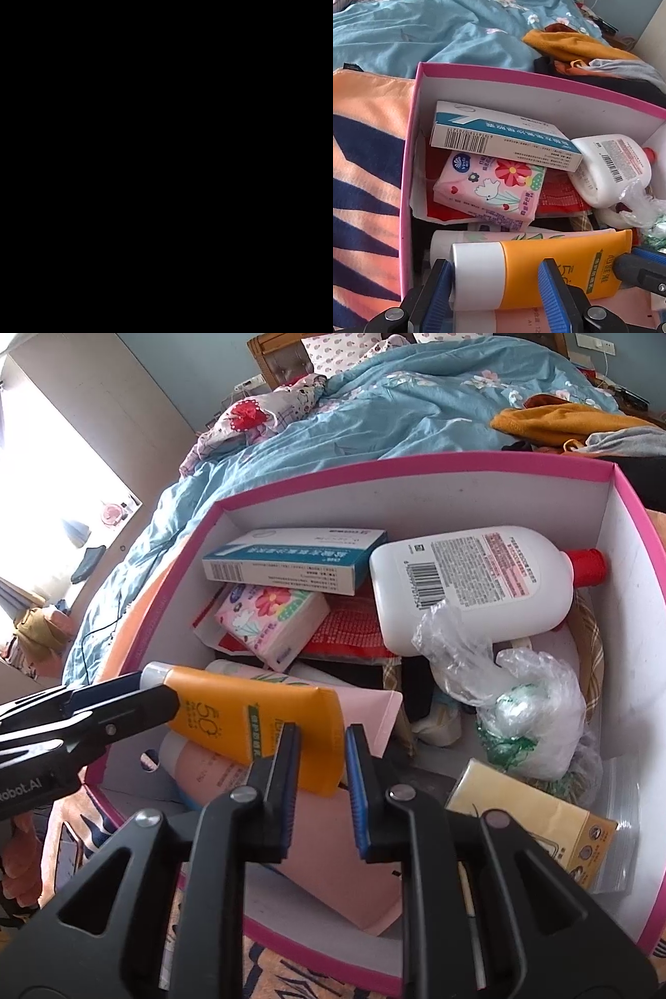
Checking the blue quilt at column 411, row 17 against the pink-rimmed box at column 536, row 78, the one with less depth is the pink-rimmed box.
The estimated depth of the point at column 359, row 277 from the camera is 0.177 meters.
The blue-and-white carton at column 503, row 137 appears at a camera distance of 0.183 meters.
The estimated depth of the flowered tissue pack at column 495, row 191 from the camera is 0.180 meters.
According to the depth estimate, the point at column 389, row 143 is 0.269 meters from the camera.
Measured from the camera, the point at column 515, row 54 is 0.588 meters away.
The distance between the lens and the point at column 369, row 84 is 0.326 meters.
